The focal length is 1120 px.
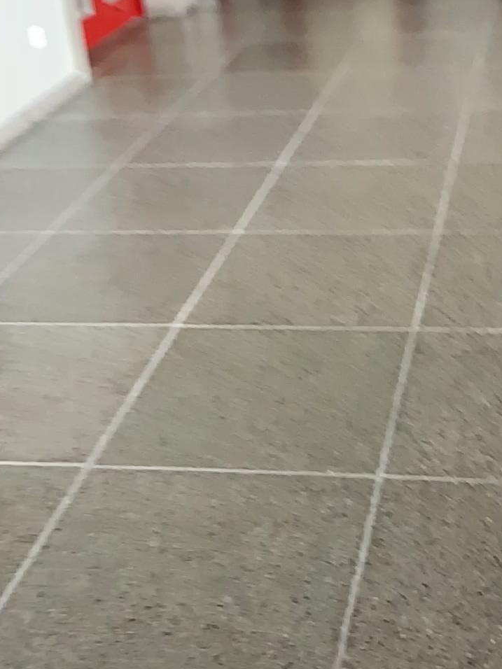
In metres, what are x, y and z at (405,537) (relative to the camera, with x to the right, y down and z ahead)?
(0.31, 0.41, 2.32)

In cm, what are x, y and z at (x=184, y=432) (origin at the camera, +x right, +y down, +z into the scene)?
(-16, 23, 276)

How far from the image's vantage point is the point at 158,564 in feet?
7.71

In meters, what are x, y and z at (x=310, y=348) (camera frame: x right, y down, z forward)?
(0.16, 0.04, 3.04)

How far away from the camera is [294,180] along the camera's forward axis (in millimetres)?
4183

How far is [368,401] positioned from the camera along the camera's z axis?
278 cm

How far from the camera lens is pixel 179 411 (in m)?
2.85

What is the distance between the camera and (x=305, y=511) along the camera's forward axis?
244 cm

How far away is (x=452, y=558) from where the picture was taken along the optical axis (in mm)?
2241

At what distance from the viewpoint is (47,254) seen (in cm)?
382

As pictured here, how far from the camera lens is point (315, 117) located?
15.8 ft

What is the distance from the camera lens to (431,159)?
423 cm
